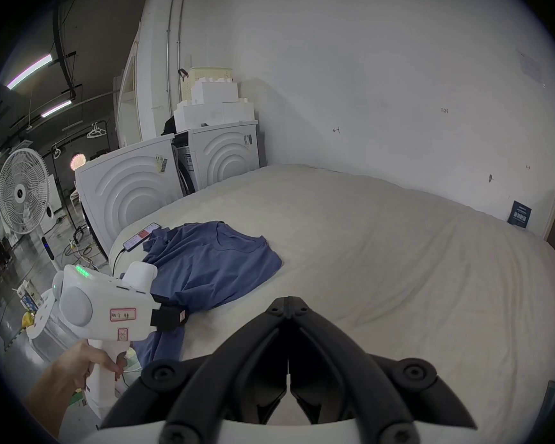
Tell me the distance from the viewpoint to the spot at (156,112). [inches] 51.4 inches
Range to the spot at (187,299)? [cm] 29.1 centimeters
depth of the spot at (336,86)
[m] 0.875 meters
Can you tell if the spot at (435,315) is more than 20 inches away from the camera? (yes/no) No
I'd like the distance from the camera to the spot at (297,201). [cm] 67.5 centimeters
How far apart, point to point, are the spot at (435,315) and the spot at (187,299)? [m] 0.465 meters
